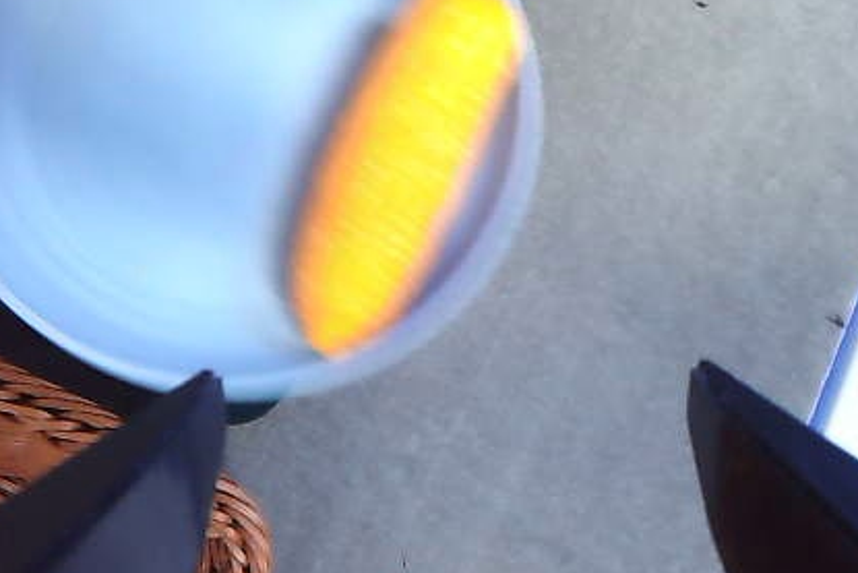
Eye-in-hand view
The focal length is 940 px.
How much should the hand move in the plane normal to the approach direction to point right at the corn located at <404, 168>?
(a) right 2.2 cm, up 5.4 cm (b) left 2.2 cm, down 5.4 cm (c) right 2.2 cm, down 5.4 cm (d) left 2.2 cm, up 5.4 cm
(b)
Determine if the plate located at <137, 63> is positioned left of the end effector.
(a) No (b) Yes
(b)
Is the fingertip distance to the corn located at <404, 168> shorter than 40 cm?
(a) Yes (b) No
(a)
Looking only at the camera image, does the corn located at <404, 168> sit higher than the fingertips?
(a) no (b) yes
(b)
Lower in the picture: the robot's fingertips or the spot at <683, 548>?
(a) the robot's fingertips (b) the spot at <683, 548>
(b)
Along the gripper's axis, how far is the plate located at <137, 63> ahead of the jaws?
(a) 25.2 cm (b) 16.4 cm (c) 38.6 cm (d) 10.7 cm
(a)
